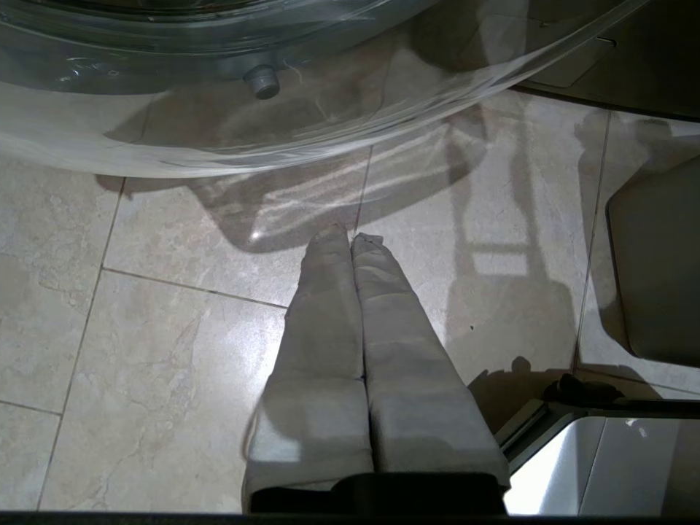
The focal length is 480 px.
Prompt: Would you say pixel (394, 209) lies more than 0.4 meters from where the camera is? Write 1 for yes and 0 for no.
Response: 1

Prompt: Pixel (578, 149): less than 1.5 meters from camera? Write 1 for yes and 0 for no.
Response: 1

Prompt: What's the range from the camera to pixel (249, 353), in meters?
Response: 0.646 meters

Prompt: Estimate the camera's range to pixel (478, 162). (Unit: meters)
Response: 0.719 meters

